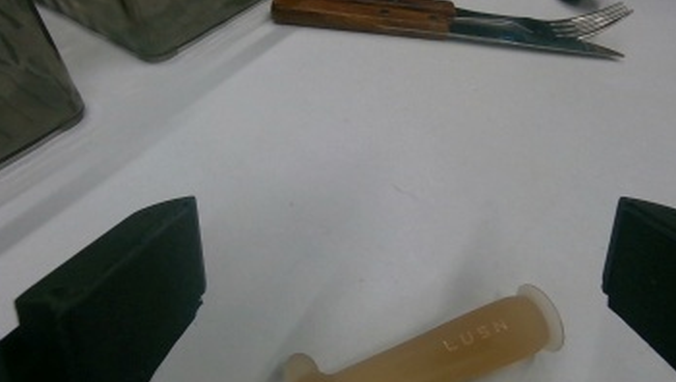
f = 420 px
1. Given 41 centimeters, is the surface at (642, 147) nearer the camera than that?
(A) Yes (B) No
(A)
2. In three-dimensional space, how far apart are the surface at (366, 265) and the surface at (642, 147)?
(A) 3.3 centimeters (B) 7.1 centimeters (C) 33.1 centimeters (D) 15.3 centimeters
(D)
3. distance the surface at (367, 232) and the surface at (557, 124)
(A) 11.7 centimeters (B) 6.0 centimeters
(A)
4. Camera-to-surface at (366, 265) range?
(A) 14.8 centimeters (B) 3.3 centimeters (C) 5.4 centimeters (D) 8.9 centimeters
(A)
5. Which is further off, the surface at (313, 300) or the surface at (557, 124)?
(A) the surface at (313, 300) (B) the surface at (557, 124)
(B)
6. When you look at this photo, can you tell me which of the two, the surface at (528, 240) or the surface at (217, 344), is positioned farther away from the camera that took it?
(A) the surface at (528, 240) (B) the surface at (217, 344)
(A)
